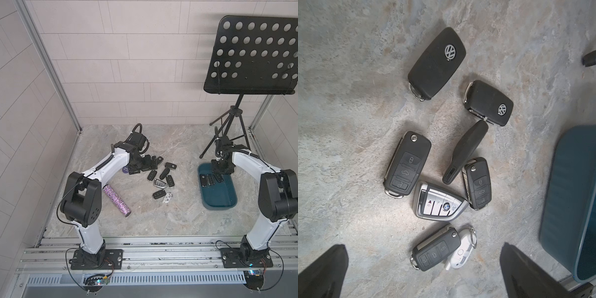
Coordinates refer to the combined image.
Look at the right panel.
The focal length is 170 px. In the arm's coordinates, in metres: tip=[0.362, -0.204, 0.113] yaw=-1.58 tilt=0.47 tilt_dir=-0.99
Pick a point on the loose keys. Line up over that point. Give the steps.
Loose keys: at (408, 164)
Where the gripper would land: (393, 190)
Offset right in the image ~ 0.016 m
Offset up in the image ~ 0.025 m
Image right, in the arm's axes = (cos(yaw), sin(yaw)) = (cos(-1.58), sin(-1.58)) = (-0.009, -1.000)
Image up, in the arm's axes = (-sin(yaw), cos(yaw)) = (1.000, -0.009)
Move = offset right * image right + offset up * image up = 0.016 * (-0.009, -1.000) + 0.025 * (1.000, -0.009) = (0.025, -0.016) m
Target = tip + move = (0.362, -0.204) + (0.025, -0.016) = (0.387, -0.220) m
Length of the move = sqrt(0.025**2 + (-0.016)**2) = 0.030 m
Lined up already (within 0.02 m)? 0.030 >= 0.02, so no
